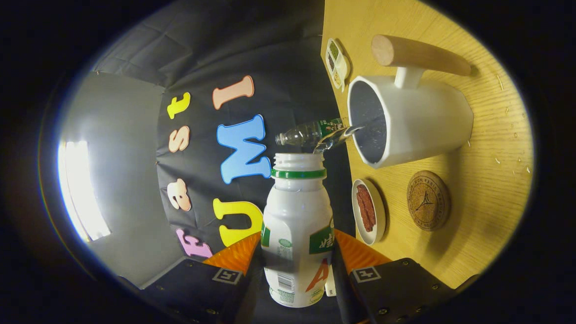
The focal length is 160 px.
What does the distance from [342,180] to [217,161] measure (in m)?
0.653

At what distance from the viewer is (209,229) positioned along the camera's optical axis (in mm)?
817

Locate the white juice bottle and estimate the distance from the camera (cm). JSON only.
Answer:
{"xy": [298, 234], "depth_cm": 9.1}

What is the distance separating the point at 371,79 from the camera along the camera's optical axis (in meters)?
0.082

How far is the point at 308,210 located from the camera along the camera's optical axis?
0.095m

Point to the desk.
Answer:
(478, 144)

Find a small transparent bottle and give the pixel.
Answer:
(310, 133)

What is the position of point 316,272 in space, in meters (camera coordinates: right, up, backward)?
(0.020, -0.095, -0.093)

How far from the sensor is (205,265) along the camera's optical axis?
0.064 m

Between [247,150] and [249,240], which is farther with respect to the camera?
[247,150]

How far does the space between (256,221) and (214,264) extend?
0.757 meters

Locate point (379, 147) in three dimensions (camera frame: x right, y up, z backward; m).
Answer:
(0.068, 0.013, -0.106)

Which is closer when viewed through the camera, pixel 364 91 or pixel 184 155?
pixel 364 91

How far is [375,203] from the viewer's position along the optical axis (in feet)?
0.931

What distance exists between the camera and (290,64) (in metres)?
0.783

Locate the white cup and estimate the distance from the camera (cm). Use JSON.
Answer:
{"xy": [418, 125], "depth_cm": 7.6}

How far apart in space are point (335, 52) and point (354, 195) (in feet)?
1.589

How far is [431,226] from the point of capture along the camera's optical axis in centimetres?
12.9

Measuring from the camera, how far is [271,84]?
0.799 m

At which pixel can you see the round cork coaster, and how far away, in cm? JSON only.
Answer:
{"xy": [428, 200], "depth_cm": 14.4}

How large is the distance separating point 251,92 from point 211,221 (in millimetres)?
873

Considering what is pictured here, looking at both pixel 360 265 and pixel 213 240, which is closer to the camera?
pixel 360 265
